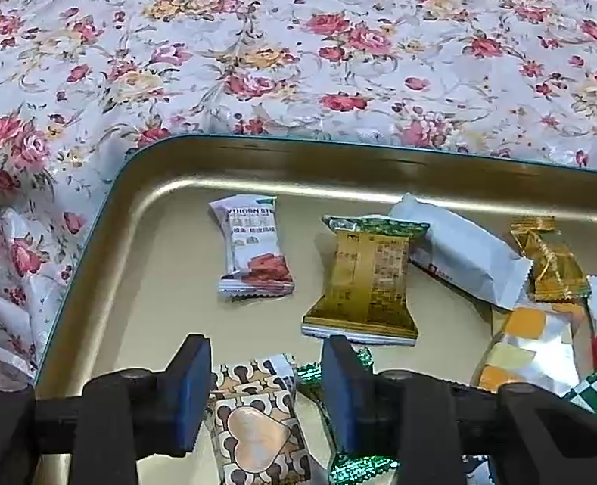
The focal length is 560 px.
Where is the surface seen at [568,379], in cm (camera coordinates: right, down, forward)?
(12.3, 6.3, 23.1)

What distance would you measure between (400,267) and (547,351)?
0.08 m

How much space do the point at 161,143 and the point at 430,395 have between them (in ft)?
0.79

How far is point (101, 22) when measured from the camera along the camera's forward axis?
0.37 meters

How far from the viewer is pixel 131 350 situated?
0.853 feet

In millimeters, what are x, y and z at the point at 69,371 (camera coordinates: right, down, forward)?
(-103, 59, 235)

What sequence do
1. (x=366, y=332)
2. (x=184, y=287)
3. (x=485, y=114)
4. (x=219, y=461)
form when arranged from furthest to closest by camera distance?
(x=485, y=114)
(x=184, y=287)
(x=366, y=332)
(x=219, y=461)

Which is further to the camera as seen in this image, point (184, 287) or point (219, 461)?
point (184, 287)

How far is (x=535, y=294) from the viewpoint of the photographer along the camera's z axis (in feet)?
0.90

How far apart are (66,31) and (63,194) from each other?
15.1 cm

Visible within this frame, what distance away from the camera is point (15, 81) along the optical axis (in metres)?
0.33

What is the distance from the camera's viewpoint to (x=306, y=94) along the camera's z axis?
12.68 inches

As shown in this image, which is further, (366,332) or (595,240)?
(595,240)

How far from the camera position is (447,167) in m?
0.30

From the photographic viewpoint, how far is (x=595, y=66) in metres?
0.36

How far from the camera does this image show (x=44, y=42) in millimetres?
359

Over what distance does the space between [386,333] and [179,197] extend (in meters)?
0.14

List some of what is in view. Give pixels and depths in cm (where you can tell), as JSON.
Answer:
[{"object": "small red-and-white bar", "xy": [254, 247], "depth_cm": 28.1}, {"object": "green candy", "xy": [352, 462]}, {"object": "flowered sofa", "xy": [341, 27], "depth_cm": 36.9}, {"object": "brown-patterned packet", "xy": [258, 439], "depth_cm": 21.3}, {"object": "white packet", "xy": [462, 254], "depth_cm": 27.0}, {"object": "gold tray", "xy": [160, 209], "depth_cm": 30.8}]
